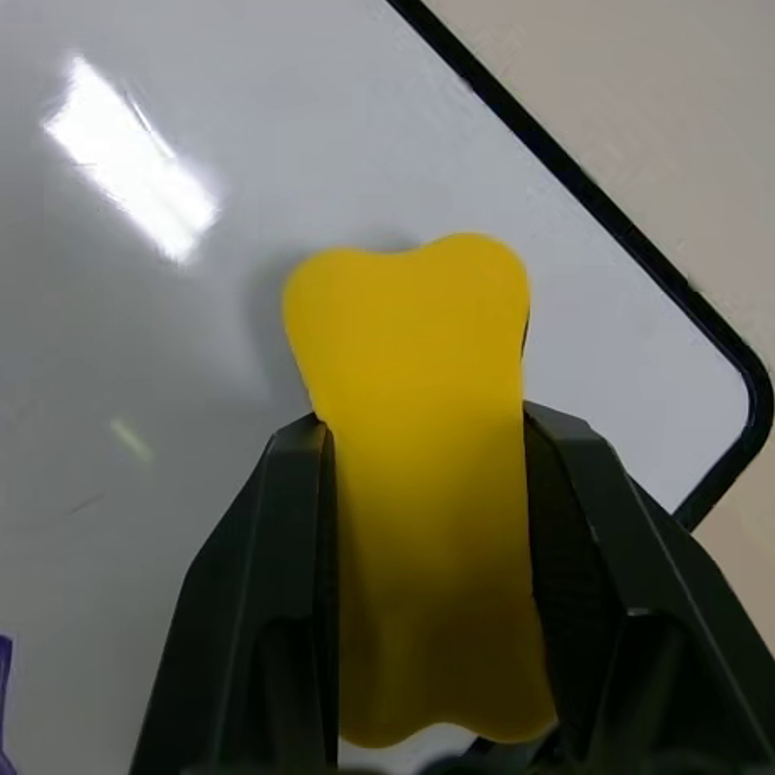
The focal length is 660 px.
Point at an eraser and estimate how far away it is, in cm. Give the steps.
Location: (425, 473)
Endpoints: (403, 252), (433, 723)
Apparent span = √((433 − 403)² + (723 − 252)²) = 472 px
Actual span ≈ 6.4 cm
Distance from the camera = focal length × actual span ÷ apparent span = 660 × 6.4 ÷ 472 = 8.9 cm
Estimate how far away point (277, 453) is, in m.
0.08
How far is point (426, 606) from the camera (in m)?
0.08
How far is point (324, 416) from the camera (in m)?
0.09
